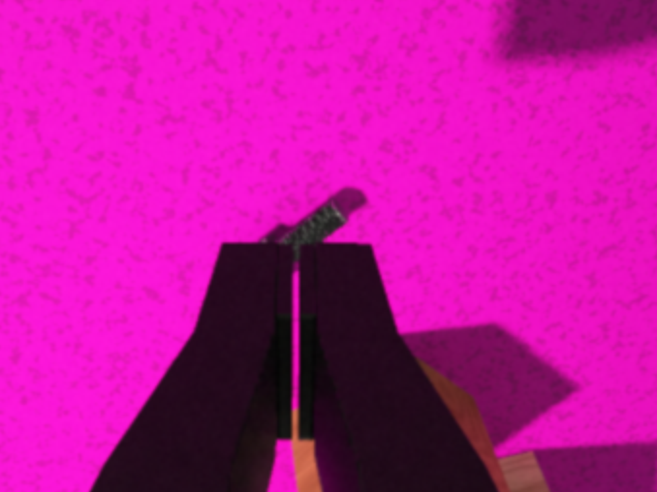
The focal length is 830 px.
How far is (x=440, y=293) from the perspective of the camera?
0.816 ft

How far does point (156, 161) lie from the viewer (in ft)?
0.692

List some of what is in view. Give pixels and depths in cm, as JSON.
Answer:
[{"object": "bolt", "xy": [314, 227], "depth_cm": 21.8}]

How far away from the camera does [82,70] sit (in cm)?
19.5

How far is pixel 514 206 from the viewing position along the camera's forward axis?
0.234m

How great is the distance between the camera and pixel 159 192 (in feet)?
0.710

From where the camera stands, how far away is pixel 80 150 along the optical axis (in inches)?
8.12

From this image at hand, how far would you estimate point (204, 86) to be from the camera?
0.201 m
